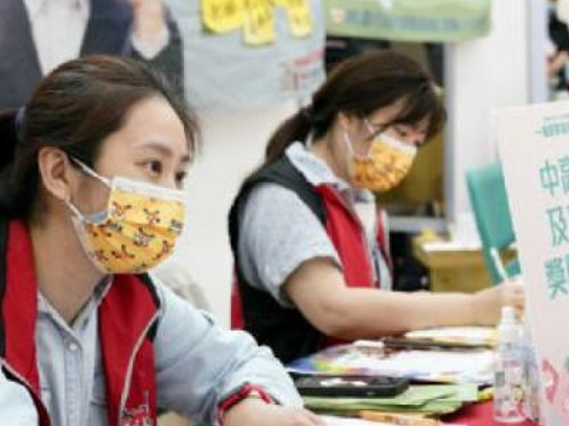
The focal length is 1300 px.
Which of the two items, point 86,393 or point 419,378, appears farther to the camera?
point 419,378

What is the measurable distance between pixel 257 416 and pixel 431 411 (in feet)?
1.02

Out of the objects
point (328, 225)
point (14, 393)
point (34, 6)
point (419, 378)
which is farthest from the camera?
point (34, 6)

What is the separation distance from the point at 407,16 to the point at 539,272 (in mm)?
3433

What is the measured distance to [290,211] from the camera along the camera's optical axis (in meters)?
2.61

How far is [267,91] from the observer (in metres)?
4.53

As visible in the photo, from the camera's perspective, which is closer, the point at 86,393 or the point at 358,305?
the point at 86,393

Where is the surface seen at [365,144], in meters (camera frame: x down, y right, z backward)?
(-0.15, 0.17, -2.76)

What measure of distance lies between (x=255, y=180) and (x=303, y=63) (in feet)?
6.84

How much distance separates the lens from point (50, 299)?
5.88 ft

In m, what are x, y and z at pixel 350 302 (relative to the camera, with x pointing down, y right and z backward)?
(0.17, 0.13, -2.53)

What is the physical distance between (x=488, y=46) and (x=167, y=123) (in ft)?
13.7

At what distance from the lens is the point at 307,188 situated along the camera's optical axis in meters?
2.67

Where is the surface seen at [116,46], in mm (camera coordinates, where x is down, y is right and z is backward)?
(-492, -494, -3871)

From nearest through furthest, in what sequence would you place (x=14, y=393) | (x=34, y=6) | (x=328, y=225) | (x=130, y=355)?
(x=14, y=393), (x=130, y=355), (x=328, y=225), (x=34, y=6)

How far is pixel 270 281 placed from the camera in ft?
8.59

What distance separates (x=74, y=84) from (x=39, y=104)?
6 cm

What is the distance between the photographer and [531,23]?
6279 millimetres

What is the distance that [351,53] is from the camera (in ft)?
18.5

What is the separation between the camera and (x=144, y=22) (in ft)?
13.0

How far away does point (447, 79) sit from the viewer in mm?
5581

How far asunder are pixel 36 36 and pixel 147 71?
5.92 feet

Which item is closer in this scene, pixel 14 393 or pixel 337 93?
pixel 14 393
